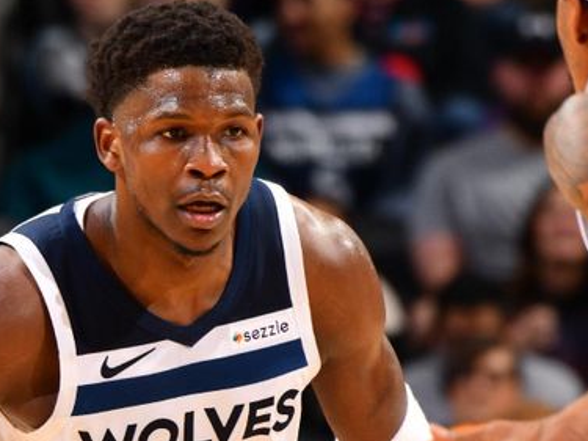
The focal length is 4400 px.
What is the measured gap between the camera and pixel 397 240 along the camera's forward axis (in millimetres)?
16656

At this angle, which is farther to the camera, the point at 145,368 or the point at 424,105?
the point at 424,105

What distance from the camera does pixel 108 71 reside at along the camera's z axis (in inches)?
325

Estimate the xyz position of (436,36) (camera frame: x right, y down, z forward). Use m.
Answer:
(0.58, -0.74, 17.86)

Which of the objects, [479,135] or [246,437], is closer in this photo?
[246,437]

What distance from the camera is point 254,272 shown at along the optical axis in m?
8.39

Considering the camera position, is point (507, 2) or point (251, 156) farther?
point (507, 2)

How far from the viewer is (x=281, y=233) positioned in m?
8.49

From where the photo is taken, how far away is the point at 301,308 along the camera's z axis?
27.6 ft

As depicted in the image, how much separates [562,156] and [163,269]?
1.23m

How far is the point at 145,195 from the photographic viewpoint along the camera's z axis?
318 inches

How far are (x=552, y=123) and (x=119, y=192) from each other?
1.20 metres

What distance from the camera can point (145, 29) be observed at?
26.8ft

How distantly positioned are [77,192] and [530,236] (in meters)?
1.77

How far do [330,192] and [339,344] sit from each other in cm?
807

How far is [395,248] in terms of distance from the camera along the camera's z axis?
16.6 m

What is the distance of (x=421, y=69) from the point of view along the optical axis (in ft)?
58.6

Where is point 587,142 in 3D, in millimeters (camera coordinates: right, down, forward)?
(475, -127, 7142)

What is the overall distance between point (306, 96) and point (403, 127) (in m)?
0.43

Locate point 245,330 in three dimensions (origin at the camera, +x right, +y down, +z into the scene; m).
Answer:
(-0.09, 0.21, 8.32)

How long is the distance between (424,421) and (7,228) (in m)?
7.43
